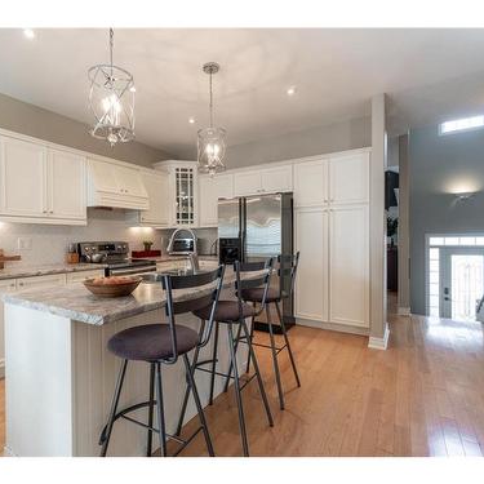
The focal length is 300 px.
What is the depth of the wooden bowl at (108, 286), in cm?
146.8
